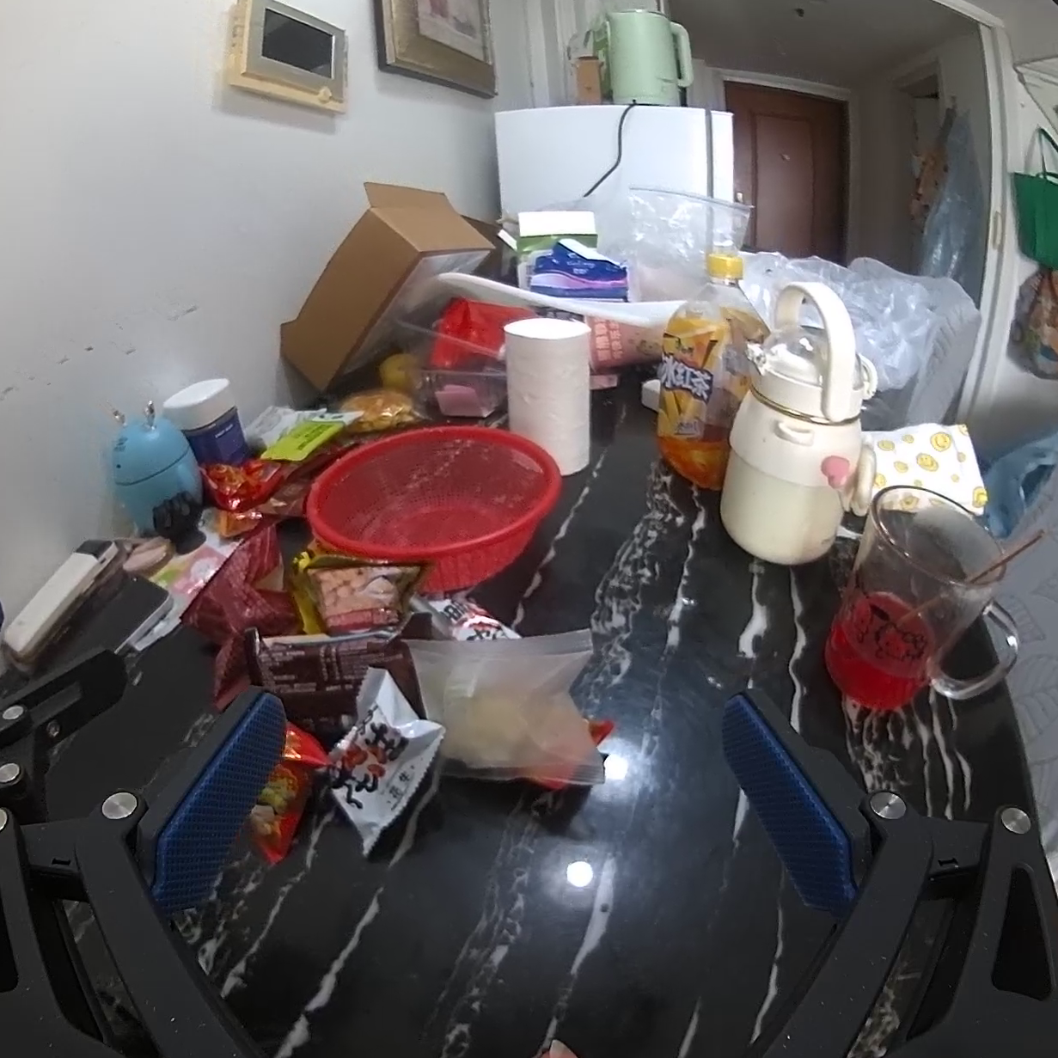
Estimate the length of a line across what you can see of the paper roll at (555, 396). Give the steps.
Real span: about 7.0 cm
Endpoints: (509, 396), (590, 396)
Span in pixels = 590 - 509 = 81 px
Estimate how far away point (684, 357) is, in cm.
40.1
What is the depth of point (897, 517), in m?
0.232
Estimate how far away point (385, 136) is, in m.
0.697
